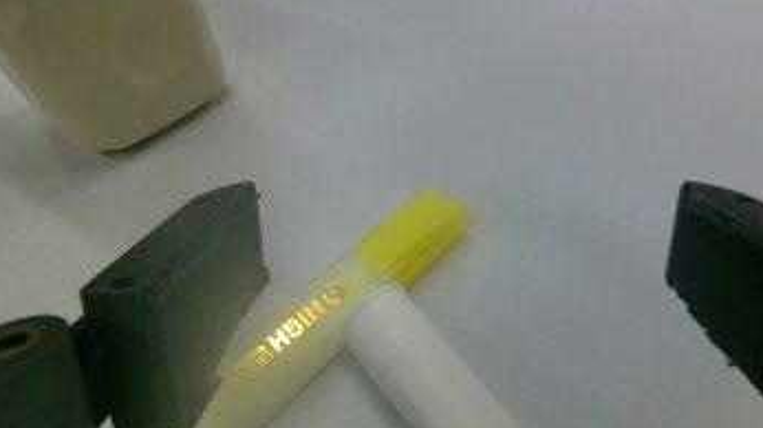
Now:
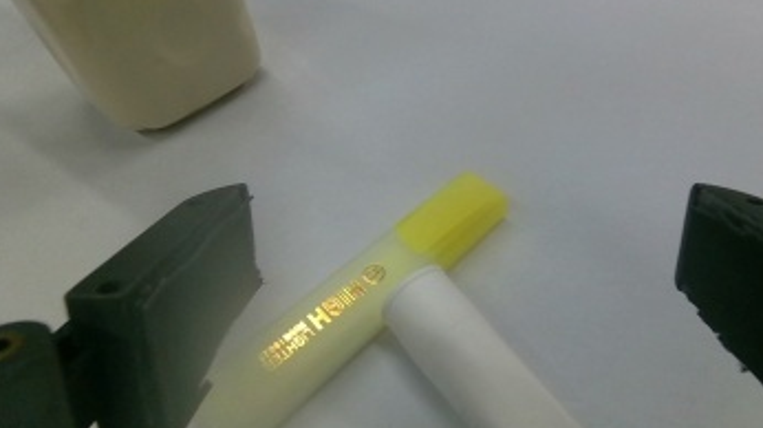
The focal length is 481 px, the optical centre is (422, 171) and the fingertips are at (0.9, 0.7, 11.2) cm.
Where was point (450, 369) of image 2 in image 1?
[407, 388]
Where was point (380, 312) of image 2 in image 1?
[339, 331]
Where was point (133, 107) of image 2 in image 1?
[94, 128]
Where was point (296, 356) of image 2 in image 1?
[258, 377]
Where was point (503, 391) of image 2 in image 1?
[458, 408]
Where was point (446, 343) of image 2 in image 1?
[402, 361]
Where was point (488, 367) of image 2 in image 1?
[443, 385]
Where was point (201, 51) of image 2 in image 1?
[163, 71]
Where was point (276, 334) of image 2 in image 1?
[237, 356]
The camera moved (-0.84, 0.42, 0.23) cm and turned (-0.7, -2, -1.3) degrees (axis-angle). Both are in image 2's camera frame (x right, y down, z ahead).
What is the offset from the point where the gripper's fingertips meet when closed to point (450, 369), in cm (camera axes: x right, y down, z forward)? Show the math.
Match in image 1: (407, 388)
Lens distortion: small
With the camera's turn undone = (407, 388) rotated by (0.7, 2, 1.3) degrees = (419, 381)
Disparity in x = 419 - 450 = -31 px
Pixels from centre = 419 - 422 = -3 px
Depth = (focal length * move right - pixels from centre * move ahead) / disparity = (481 * (-0.84) - (-3) * 0.23) / (-31) = (-404.04 - (-0.69)) / (-31) = -403.35 / (-31) = 13.0 cm
Right of the camera = (x - centre x) * depth / focal length = (450 - 422) * 13.0 / 481 = 0.8 cm
Down from the camera = (y - centre y) * depth / focal length = (369 - 171) * 13.0 / 481 = 5.4 cm
From the fingertips = (right, down, depth) - fingertips = (0.8, 5.4, 13.0) - (0.9, 0.7, 11.2) = (-0.1, 4.7, 1.8) cm
Would the fingertips close on that exact spot? no
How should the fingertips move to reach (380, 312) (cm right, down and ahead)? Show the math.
Match in image 1: (339, 331)
Lens distortion: small
With the camera's turn undone = (339, 331) rotated by (0.7, 2, 1.3) degrees = (353, 322)
Disparity in x = 353 - 380 = -27 px
Pixels from centre = 353 - 422 = -69 px
Depth = (focal length * move right - pixels from centre * move ahead) / disparity = (481 * (-0.84) - (-69) * 0.23) / (-27) = (-404.04 - (-15.87)) / (-27) = -388.17 / (-27) = 14.4 cm
Right of the camera = (x - centre x) * depth / focal length = (380 - 422) * 14.4 / 481 = -1.3 cm
Down from the camera = (y - centre y) * depth / focal length = (312 - 171) * 14.4 / 481 = 4.2 cm
From the fingertips = (right, down, depth) - fingertips = (-1.3, 4.2, 14.4) - (0.9, 0.7, 11.2) = (-2.2, 3.5, 3.2) cm
Would the fingertips close on that exact spot? no
